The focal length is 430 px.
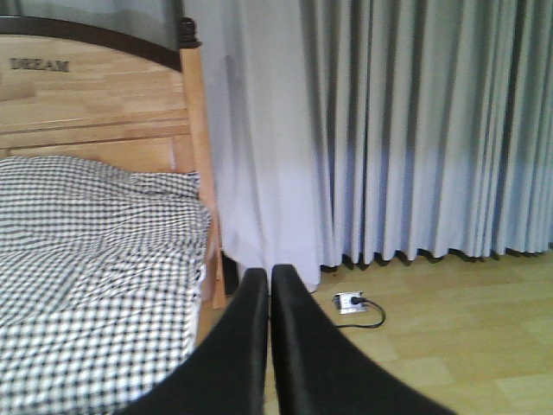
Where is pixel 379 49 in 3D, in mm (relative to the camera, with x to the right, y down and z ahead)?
(434, -546, 1691)

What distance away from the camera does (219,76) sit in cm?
163.9

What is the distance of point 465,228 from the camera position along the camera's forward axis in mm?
2015

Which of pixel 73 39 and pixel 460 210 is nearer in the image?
pixel 73 39

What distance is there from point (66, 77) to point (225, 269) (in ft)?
3.12

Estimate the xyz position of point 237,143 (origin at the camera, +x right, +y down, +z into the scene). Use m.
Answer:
(-0.124, -0.182, 1.696)

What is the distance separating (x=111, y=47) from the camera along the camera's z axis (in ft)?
4.77

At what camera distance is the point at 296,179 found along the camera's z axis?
1717mm

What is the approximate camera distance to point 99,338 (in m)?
0.77

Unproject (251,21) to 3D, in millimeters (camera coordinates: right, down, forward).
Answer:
(-60, -602, 1546)

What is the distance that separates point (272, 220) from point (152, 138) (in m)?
0.56

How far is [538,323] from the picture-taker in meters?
1.60

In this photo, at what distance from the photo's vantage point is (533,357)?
56.74 inches

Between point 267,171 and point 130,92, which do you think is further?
point 267,171

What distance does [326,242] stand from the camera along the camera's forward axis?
6.357 feet

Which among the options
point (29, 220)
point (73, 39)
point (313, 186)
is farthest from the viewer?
point (313, 186)

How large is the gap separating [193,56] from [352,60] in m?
0.66

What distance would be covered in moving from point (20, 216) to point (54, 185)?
0.454 ft

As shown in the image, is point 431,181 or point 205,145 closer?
point 205,145

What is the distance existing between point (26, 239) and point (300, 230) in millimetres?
968

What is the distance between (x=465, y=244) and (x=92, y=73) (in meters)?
1.75

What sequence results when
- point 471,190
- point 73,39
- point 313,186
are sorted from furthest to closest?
point 471,190, point 313,186, point 73,39

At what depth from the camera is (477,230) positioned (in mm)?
1968
